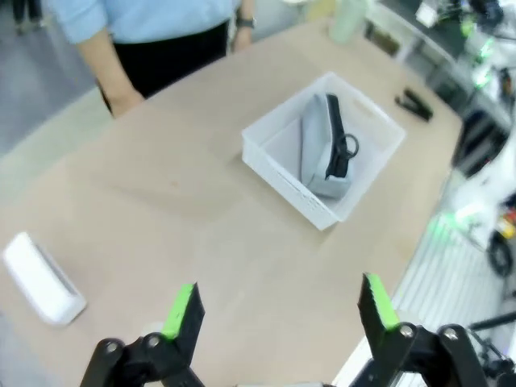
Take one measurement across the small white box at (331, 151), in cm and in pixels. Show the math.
Real size ≈ 21.6 cm
Opposite edges: (279, 105), (369, 186)
Size in pixels = √((369 − 279)² + (186 − 105)²) = 121 px
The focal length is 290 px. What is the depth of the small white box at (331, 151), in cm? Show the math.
Distance from the camera = focal length × real size ÷ size in pixels = 290 × 21.6 ÷ 121 = 51.8 cm
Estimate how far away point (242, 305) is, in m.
0.414
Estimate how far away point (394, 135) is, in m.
0.573
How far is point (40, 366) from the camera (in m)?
0.291
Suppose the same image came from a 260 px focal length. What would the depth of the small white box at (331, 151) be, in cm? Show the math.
Distance from the camera = focal length × real size ÷ size in pixels = 260 × 21.6 ÷ 121 = 46.4 cm
